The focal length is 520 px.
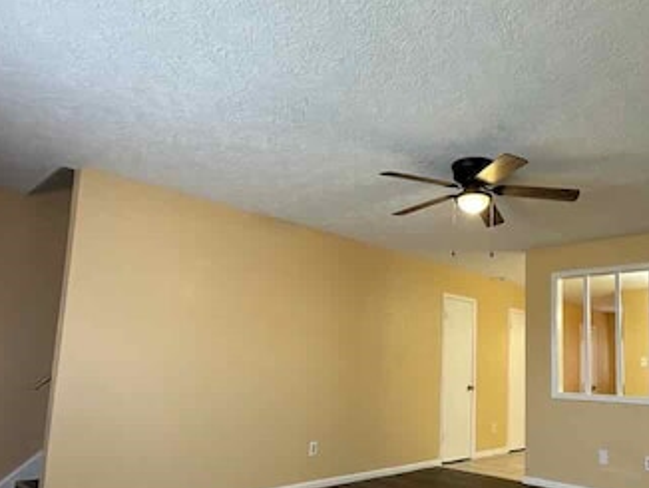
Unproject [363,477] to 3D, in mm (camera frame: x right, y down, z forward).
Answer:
(428, 2499, 5274)

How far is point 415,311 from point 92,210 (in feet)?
11.7

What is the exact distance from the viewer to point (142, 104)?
3.05 meters

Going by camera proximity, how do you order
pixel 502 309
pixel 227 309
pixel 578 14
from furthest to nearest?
pixel 502 309, pixel 227 309, pixel 578 14

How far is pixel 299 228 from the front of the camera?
206 inches

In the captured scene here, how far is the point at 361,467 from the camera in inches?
209

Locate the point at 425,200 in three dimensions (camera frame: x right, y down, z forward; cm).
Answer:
(84, -33, 421)

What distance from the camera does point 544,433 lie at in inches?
192

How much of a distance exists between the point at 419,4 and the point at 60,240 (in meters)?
4.18

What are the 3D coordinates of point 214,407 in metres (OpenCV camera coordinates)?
(-0.89, 1.39, 4.40)

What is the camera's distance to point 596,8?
1.93 meters

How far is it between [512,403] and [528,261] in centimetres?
272

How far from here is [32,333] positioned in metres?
4.82

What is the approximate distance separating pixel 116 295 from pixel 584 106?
339 cm

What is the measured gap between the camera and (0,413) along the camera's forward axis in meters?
4.57

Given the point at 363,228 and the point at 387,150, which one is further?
the point at 363,228

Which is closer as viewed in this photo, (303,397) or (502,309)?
(303,397)

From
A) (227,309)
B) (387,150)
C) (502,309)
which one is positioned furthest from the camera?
(502,309)

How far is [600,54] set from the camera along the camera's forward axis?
86.0 inches

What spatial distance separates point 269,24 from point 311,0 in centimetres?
24

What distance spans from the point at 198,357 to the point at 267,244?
122 cm

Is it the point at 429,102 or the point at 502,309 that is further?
the point at 502,309

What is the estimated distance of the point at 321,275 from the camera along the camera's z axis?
17.5 feet
